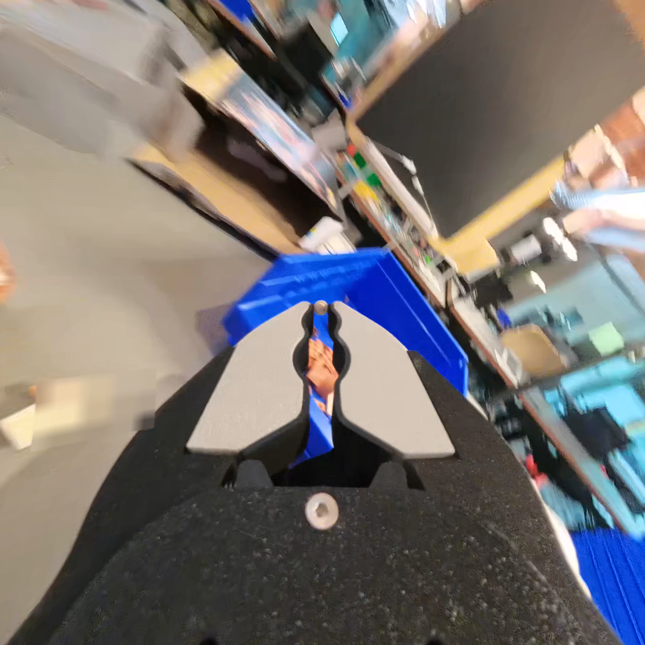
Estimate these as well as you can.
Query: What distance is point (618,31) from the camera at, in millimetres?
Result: Roughly 435 mm.
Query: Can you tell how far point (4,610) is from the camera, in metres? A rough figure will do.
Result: Roughly 0.11 m.
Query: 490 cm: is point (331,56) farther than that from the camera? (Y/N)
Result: N.
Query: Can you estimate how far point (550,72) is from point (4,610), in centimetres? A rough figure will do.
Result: Roughly 79 cm.
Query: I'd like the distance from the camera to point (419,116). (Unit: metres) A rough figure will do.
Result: Roughly 0.47 m.
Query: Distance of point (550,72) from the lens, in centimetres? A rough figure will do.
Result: Roughly 44 cm.
